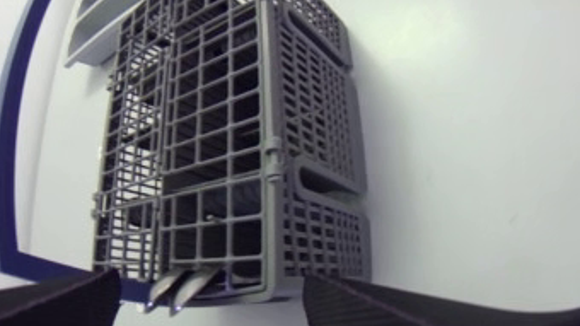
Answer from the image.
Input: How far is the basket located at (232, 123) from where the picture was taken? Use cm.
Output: 18.2cm
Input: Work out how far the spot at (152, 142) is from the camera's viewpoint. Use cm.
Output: 21.5cm
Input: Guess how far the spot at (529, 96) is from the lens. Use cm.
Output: 21.4cm
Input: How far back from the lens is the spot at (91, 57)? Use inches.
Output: 20.9in
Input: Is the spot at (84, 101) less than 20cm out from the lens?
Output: no
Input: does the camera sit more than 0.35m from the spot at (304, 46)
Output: no
